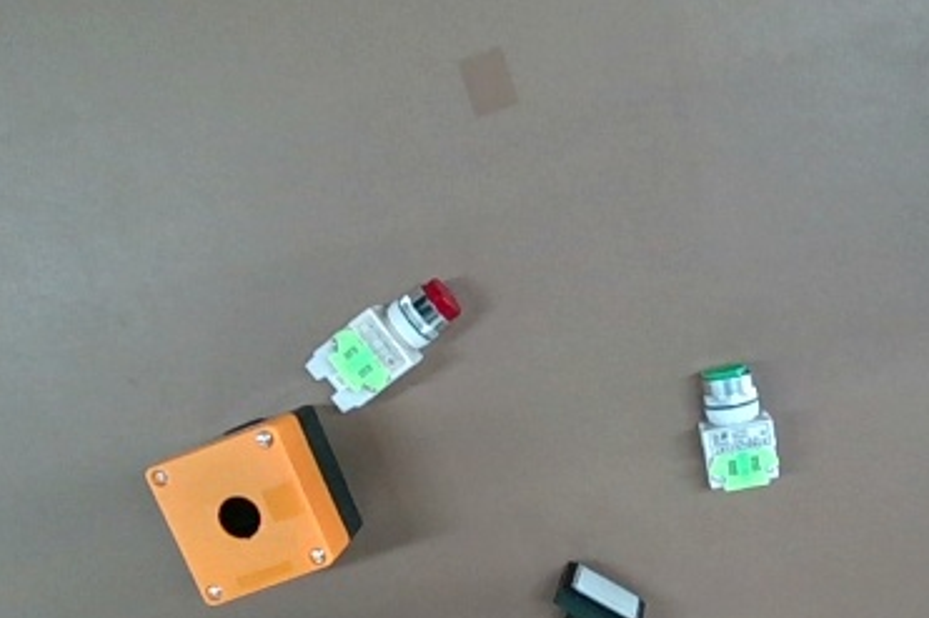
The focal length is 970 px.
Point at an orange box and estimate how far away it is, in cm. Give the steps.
Location: (256, 504)
Edges: (227, 436), (288, 579)
Size in pixels = sqrt((288 - 227)^2 + (579 - 436)^2) = 155 px
True size ≈ 7.6 cm
Depth = focal length * true size / size in pixels = 970 * 7.6 / 155 = 47.6 cm
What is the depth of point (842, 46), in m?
0.49
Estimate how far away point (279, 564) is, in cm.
48.0
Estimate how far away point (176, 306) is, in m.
0.52
